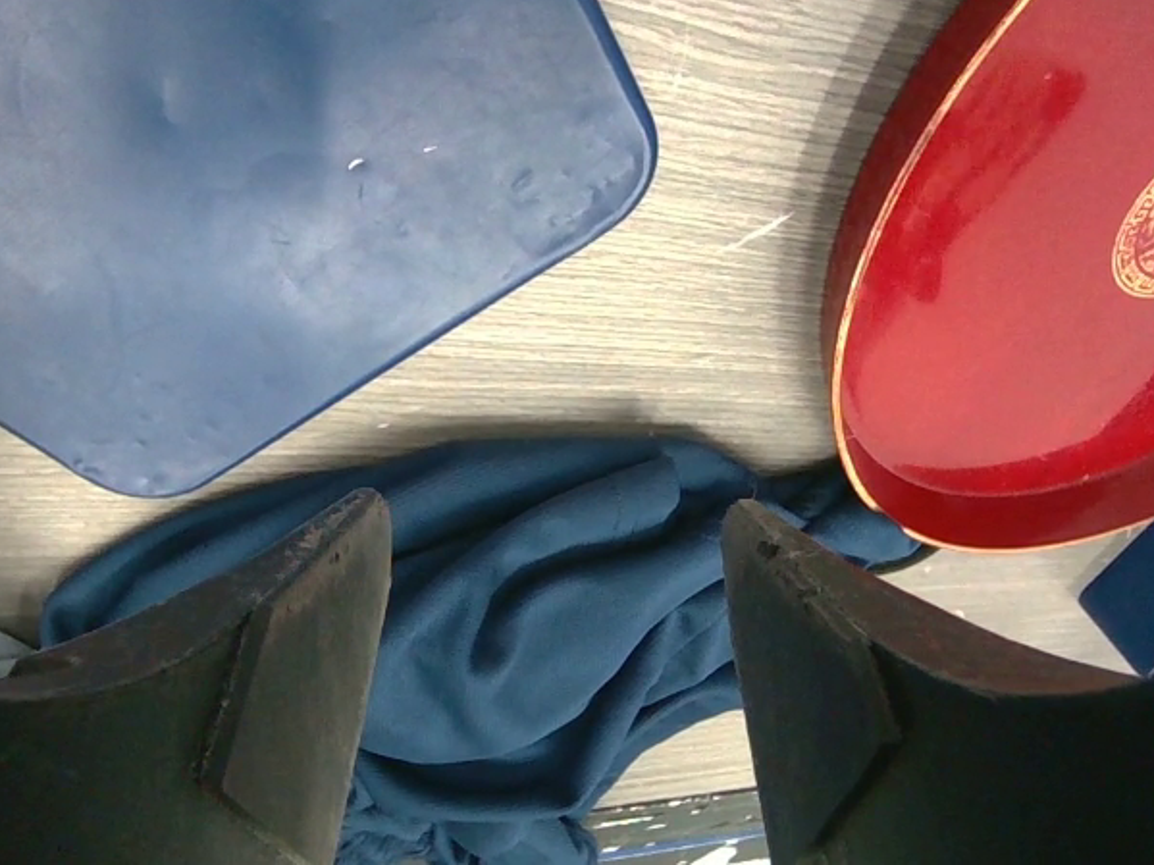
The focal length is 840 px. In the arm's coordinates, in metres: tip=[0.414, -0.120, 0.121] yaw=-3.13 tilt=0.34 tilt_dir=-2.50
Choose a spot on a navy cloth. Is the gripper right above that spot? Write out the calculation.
Navy cloth: at (551, 667)
Going straight down, the gripper lands at: (459, 263)
Gap right in the picture ≈ 0.014 m
Gap up in the picture ≈ -0.138 m
Picture right, in the arm's axes = (cos(yaw), sin(yaw)) = (cos(-3.13), sin(-3.13)) = (-1.000, -0.012)
Picture up, in the arm's axes = (-sin(yaw), cos(yaw)) = (0.012, -1.000)
Move = gap right × picture right + gap up × picture up = 0.014 × (-1.000, -0.012) + (-0.138) × (0.012, -1.000) = (-0.016, 0.138) m
Target = tip + move = (0.414, -0.120) + (-0.016, 0.138) = (0.398, 0.018) m
Length of the move = √((-0.016)² + 0.138²) = 0.139 m
Lined up (within 0.02 m)? 0.139 ≥ 0.02, so no
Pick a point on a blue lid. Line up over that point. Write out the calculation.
Blue lid: at (160, 170)
Going straight down, the gripper lands at: (459, 263)
Gap right in the picture ≈ -0.066 m
Gap up in the picture ≈ 0.034 m
Picture right, in the arm's axes = (cos(yaw), sin(yaw)) = (cos(-3.13), sin(-3.13)) = (-1.000, -0.012)
Picture up, in the arm's axes = (-sin(yaw), cos(yaw)) = (0.012, -1.000)
Move = gap right × picture right + gap up × picture up = -0.066 × (-1.000, -0.012) + 0.034 × (0.012, -1.000) = (0.066, -0.033) m
Target = tip + move = (0.414, -0.120) + (0.066, -0.033) = (0.480, -0.153) m
Length of the move = √(0.066² + (-0.033)²) = 0.074 m
Lined up before moving (within 0.02 m)? 0.074 ≥ 0.02, so no
